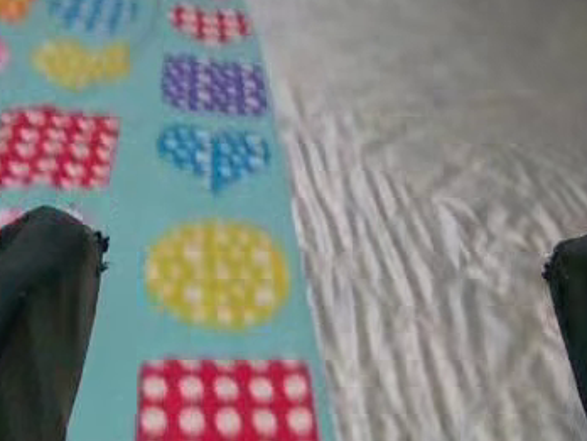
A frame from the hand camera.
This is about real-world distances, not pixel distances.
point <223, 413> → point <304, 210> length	10.3 inches
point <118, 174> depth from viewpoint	27.0 inches
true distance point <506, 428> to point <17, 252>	21.1 inches
